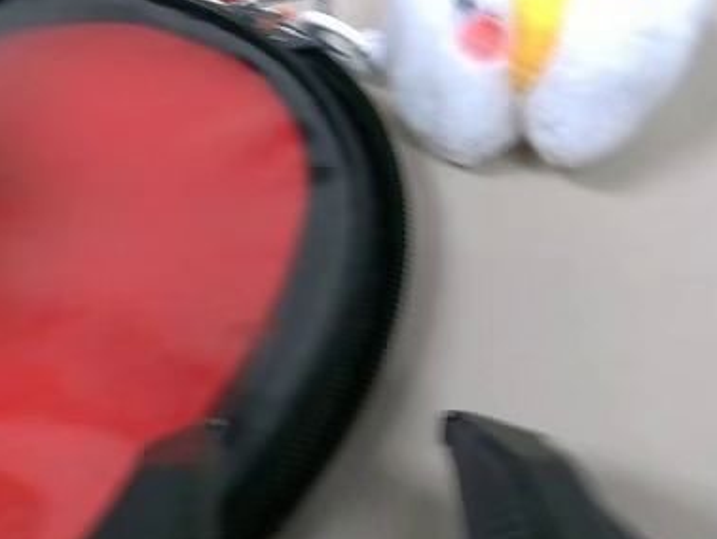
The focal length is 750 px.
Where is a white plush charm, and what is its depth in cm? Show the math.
Pixel: (545, 37)
Edges: (386, 45), (693, 45)
Apparent span = 693 - 386 = 307 px
Actual span ≈ 5.8 cm
Depth = focal length · actual span / apparent span = 750 · 5.8 / 307 = 14.2 cm
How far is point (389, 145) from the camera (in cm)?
15.5
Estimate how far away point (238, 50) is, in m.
0.177
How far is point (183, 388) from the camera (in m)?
0.127
